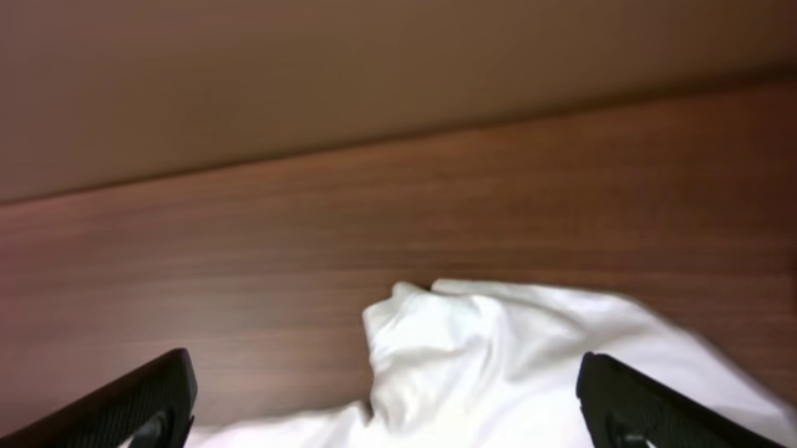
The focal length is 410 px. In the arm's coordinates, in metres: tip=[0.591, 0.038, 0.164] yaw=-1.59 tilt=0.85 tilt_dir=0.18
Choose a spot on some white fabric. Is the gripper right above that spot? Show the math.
White fabric: at (480, 344)
Where the gripper would land: (453, 384)
Offset right in the image ≈ 0.017 m
Offset up in the image ≈ 0.022 m
Image right, in the arm's axes = (cos(yaw), sin(yaw)) = (cos(-1.59), sin(-1.59)) = (-0.019, -1.000)
Image up, in the arm's axes = (-sin(yaw), cos(yaw)) = (1.000, -0.019)
Move = offset right × image right + offset up × image up = 0.017 × (-0.019, -1.000) + 0.022 × (1.000, -0.019) = (0.022, -0.017) m
Target = tip + move = (0.591, 0.038) + (0.022, -0.017) = (0.613, 0.021) m
Distance to move = √(0.022² + (-0.017)²) = 0.028 m
Lined up (within 0.02 m)? 0.028 ≥ 0.02, so no
